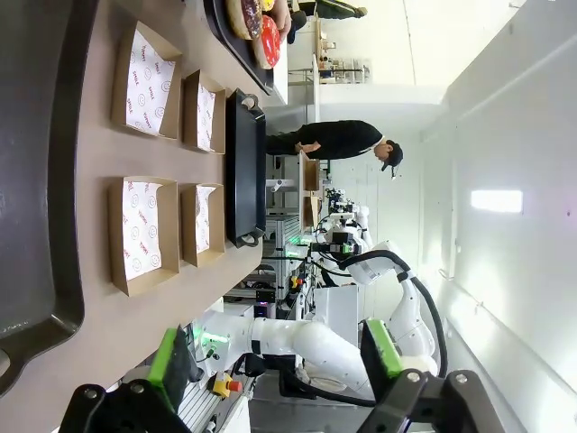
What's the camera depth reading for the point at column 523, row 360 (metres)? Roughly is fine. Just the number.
2.0
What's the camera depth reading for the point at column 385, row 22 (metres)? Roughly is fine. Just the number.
4.0
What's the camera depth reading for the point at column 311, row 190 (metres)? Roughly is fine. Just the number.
2.4
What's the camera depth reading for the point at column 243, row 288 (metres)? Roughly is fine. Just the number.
2.6
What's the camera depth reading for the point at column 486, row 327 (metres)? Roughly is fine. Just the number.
2.7
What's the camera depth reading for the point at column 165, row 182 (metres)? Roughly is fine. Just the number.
0.5
